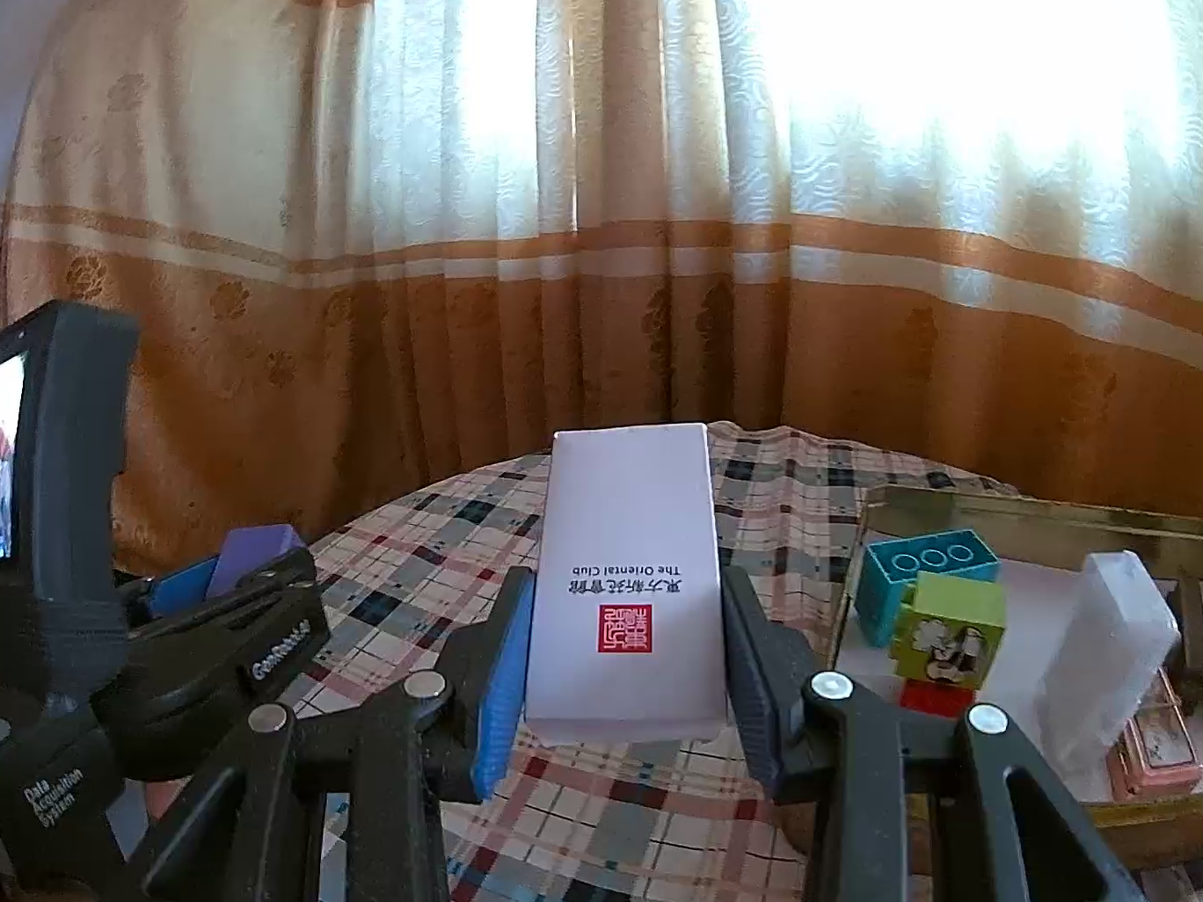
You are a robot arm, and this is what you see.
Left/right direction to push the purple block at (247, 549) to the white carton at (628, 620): right.
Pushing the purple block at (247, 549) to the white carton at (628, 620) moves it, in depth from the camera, closer
